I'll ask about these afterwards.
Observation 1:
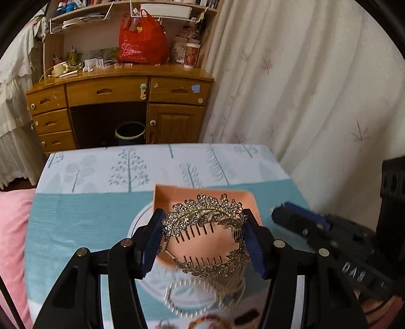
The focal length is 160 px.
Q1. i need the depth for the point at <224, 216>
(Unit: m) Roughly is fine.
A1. 0.10

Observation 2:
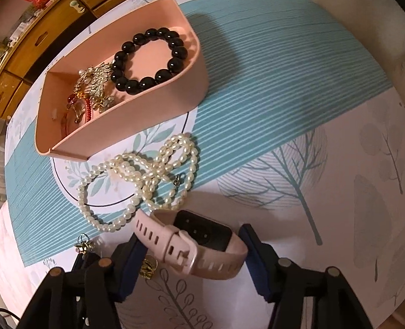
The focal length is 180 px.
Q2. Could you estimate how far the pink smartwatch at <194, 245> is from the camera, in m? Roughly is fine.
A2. 0.08

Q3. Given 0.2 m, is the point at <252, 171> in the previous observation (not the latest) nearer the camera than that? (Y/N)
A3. N

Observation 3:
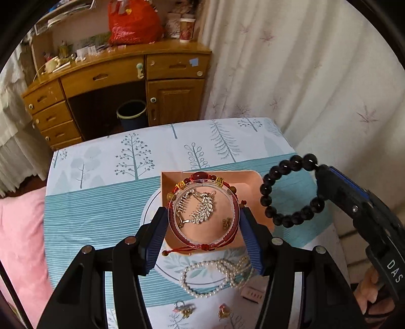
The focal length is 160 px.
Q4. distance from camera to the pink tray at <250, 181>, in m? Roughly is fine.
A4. 0.29

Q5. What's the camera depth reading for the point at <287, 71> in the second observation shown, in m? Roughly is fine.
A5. 0.13

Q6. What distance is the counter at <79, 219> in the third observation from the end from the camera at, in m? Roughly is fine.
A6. 0.21

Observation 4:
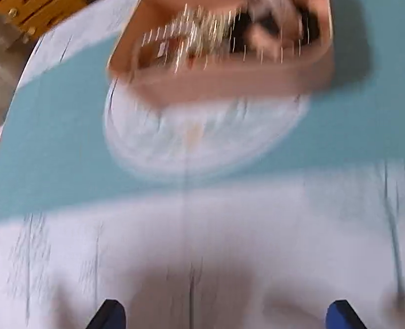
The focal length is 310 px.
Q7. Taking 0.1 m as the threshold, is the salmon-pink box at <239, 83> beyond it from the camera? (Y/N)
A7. Y

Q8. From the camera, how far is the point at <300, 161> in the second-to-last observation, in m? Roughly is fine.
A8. 0.11

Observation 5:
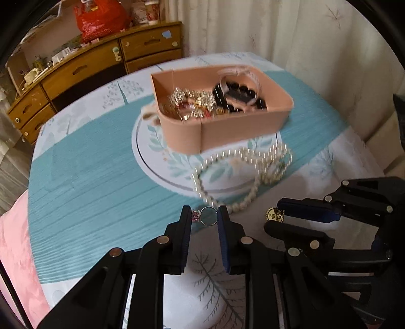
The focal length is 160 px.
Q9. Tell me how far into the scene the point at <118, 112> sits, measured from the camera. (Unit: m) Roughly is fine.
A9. 0.21

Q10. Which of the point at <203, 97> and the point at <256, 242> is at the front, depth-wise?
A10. point at <256, 242>

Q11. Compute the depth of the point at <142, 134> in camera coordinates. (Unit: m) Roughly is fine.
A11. 0.19

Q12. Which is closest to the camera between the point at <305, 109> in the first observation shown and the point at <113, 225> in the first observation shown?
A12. point at <113, 225> in the first observation shown

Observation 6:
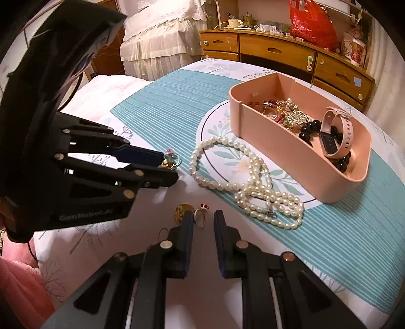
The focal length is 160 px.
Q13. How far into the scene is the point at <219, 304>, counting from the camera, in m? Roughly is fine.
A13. 0.09

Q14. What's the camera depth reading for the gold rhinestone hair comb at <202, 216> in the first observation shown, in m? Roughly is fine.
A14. 0.10

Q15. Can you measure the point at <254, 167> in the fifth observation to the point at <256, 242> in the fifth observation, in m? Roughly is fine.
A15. 0.11

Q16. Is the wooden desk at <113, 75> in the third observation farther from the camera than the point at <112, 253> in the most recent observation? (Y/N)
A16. Y

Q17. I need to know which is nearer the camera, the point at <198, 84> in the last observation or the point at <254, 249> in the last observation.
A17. point at <254, 249> in the last observation

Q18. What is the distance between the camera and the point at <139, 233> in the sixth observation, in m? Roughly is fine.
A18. 0.13

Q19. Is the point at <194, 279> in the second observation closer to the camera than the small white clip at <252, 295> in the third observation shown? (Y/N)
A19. Y

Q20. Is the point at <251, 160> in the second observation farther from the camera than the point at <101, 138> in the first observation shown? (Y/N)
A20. N

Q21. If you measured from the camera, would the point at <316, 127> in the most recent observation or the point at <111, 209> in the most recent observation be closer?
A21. point at <111, 209> in the most recent observation

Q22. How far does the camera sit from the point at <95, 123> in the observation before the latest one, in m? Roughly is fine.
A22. 0.21

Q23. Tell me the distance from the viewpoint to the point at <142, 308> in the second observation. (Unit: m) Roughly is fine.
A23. 0.12

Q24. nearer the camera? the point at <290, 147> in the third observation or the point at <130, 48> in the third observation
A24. point at <290, 147> in the third observation

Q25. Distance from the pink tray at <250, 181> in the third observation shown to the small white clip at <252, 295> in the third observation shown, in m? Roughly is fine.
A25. 0.22

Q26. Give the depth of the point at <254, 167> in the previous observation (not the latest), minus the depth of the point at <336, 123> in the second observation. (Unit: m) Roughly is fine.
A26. 0.05

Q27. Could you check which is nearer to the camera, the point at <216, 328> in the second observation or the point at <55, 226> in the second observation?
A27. point at <216, 328> in the second observation

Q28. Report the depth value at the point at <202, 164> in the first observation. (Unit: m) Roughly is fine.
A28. 0.38

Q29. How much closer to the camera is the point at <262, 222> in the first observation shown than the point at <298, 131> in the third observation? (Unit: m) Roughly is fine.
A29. 0.11

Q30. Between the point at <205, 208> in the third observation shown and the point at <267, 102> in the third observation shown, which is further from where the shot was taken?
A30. point at <267, 102> in the third observation shown

